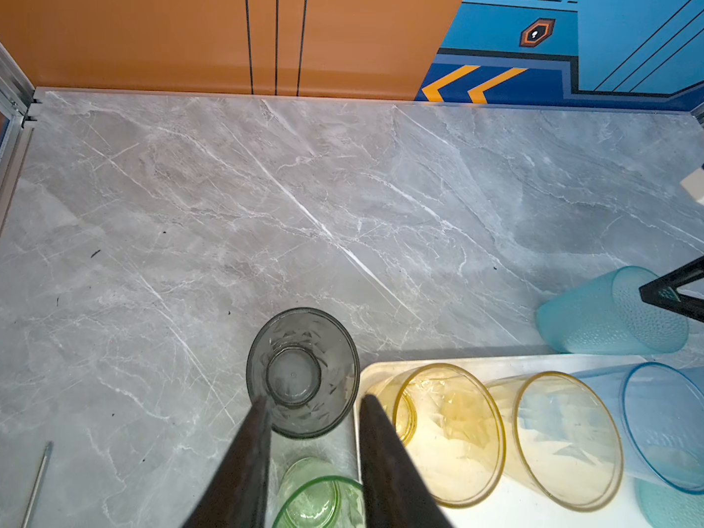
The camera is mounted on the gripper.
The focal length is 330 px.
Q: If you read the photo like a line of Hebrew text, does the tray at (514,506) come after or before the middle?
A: before
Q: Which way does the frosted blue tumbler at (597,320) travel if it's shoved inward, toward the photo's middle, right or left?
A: left
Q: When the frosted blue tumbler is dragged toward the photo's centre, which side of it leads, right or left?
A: left
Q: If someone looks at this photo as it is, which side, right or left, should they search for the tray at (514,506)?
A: right
